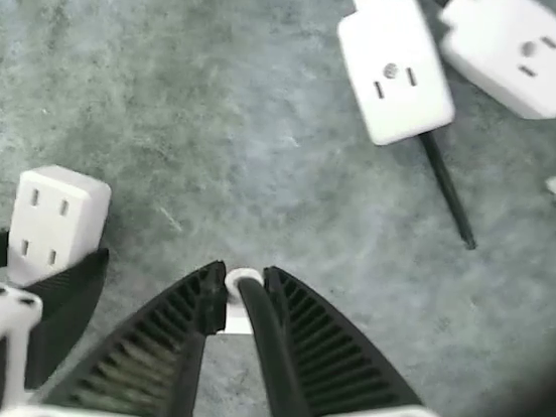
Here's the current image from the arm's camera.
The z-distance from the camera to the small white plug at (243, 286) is 11.8 cm.
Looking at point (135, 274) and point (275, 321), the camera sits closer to point (275, 321).
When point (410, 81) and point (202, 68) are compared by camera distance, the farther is point (202, 68).
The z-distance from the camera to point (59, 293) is 15.6 cm.
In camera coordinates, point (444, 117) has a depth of 16.4 cm.
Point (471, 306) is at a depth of 20.4 cm.
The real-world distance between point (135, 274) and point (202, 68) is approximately 9.6 cm.
